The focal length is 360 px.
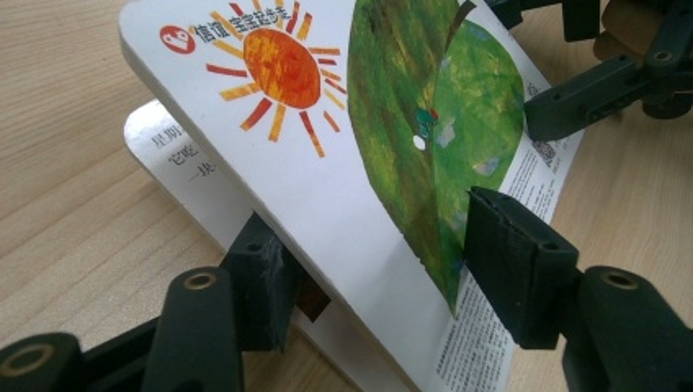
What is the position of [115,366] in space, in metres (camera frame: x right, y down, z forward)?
(-0.038, 0.028, 0.058)

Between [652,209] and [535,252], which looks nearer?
[535,252]

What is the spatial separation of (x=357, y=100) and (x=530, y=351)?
12.1 cm

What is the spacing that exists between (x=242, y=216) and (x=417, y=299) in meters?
0.050

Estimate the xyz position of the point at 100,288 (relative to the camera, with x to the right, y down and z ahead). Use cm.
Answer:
(-7.5, 2.8, 10.7)

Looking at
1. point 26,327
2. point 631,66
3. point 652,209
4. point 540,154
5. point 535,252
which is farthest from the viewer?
point 652,209

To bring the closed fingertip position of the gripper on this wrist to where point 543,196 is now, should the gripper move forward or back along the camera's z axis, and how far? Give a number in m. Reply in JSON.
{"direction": "forward", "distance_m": 0.034}

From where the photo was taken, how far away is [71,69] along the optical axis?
136mm

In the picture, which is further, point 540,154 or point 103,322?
point 540,154

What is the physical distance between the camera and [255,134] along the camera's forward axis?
0.233 feet

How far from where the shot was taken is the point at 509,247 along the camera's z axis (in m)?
0.075

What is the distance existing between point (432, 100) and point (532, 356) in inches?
4.21

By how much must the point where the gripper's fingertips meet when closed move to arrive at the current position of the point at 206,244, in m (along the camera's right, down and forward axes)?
(-0.058, 0.009, 0.009)

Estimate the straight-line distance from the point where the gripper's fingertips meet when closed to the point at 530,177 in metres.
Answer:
0.075

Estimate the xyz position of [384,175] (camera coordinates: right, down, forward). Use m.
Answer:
(0.009, -0.005, 0.087)

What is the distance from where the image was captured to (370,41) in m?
0.100

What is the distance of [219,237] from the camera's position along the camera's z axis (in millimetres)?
92

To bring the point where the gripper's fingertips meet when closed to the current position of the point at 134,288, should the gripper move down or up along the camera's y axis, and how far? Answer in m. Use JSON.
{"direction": "down", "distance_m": 0.021}

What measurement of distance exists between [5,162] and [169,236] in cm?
5.6

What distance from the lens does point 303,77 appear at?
0.270ft

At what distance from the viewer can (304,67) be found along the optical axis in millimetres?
83

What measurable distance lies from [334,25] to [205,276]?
7.0cm

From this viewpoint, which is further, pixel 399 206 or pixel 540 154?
pixel 540 154

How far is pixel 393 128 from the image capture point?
0.095 meters

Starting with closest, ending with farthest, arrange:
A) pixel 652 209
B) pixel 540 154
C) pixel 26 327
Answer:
pixel 26 327 → pixel 540 154 → pixel 652 209

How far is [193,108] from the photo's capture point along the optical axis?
0.065 metres

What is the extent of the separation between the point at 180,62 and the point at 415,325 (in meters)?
0.072
